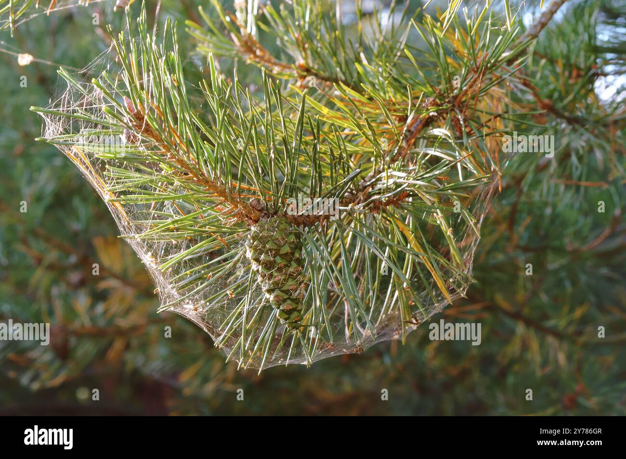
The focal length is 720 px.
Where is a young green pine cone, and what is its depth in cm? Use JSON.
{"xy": [279, 265], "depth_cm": 27.0}
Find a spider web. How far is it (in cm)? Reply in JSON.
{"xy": [219, 270], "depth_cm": 29.0}
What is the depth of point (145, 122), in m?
0.259
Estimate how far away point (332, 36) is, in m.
0.397
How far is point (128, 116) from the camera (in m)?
0.255
